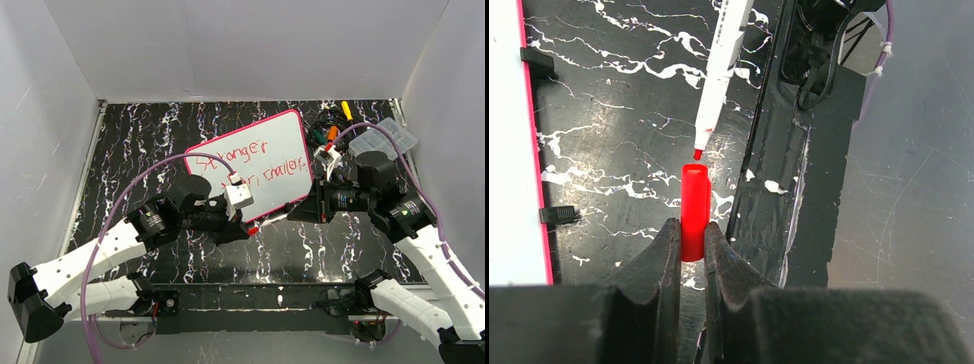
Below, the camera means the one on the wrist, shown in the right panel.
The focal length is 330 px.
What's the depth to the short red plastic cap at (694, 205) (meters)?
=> From where the picture was taken, the short red plastic cap at (694, 205) is about 0.135 m away.
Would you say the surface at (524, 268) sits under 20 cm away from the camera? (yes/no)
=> No.
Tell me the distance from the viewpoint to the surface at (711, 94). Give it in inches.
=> The surface at (711, 94) is at a depth of 4.7 in.
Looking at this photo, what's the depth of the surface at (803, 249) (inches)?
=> Along the camera's viewing axis, the surface at (803, 249) is 14.6 in out.
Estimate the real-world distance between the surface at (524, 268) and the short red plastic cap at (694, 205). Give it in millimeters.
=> The surface at (524, 268) and the short red plastic cap at (694, 205) sit about 192 mm from each other.
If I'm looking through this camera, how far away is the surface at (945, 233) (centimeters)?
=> From the viewpoint of this photo, the surface at (945, 233) is 43.9 cm away.
